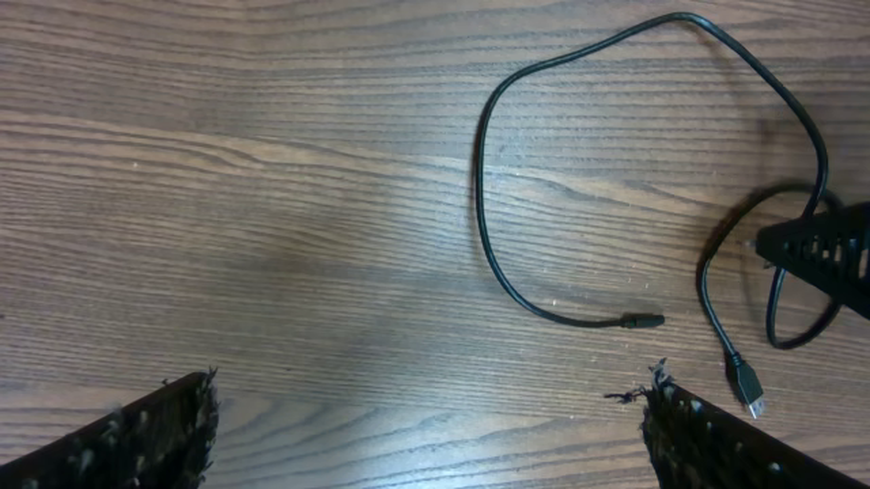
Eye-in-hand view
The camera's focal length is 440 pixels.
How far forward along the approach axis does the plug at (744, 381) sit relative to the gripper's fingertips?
16.0 cm

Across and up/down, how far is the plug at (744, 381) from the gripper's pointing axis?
Right by 21.3 cm, then down by 14.6 cm

